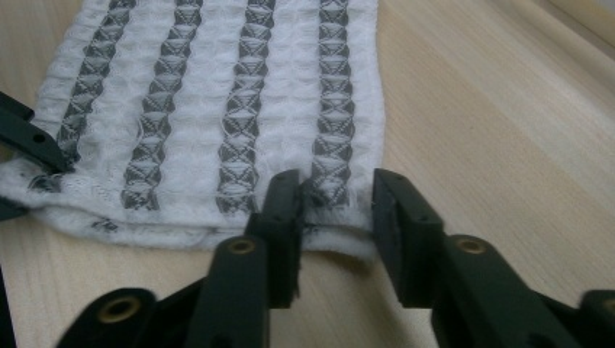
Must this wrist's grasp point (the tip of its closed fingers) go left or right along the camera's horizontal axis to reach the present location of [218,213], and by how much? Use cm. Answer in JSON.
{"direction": "left", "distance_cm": 3.9}

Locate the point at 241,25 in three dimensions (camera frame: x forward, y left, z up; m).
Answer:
(0.143, 0.030, 0.067)

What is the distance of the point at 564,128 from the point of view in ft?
0.409

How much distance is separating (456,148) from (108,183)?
13.0 cm

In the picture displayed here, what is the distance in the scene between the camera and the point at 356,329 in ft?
0.320

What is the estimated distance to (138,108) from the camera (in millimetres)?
125

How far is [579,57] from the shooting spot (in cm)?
13.9

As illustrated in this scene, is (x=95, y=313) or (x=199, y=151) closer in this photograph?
(x=95, y=313)

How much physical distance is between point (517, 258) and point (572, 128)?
0.203ft

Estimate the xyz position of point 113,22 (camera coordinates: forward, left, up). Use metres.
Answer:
(0.145, 0.089, 0.070)

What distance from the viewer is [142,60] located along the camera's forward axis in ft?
0.444

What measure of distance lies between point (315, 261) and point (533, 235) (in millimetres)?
76

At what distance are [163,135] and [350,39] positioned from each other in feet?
0.290

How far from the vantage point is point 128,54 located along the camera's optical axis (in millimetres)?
137

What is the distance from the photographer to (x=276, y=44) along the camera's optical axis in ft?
0.453

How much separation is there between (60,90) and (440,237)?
15.2cm

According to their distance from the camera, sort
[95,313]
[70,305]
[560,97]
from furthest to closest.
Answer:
1. [560,97]
2. [70,305]
3. [95,313]

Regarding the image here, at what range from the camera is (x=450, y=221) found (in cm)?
11.1

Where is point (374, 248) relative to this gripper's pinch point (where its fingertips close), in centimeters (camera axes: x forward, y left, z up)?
(-1.9, -1.1, -1.6)

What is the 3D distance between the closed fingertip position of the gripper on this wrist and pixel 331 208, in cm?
2.1

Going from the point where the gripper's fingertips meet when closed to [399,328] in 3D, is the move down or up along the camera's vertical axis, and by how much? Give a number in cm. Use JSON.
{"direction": "down", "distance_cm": 4.2}

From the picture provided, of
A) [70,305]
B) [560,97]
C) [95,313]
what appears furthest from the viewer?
[560,97]

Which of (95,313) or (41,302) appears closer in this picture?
(95,313)

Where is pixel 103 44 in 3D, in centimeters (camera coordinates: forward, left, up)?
(13.9, 9.0, 5.8)

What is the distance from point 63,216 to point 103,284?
29 mm

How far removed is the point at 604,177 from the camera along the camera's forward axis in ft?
0.380

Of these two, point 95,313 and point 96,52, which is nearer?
point 95,313
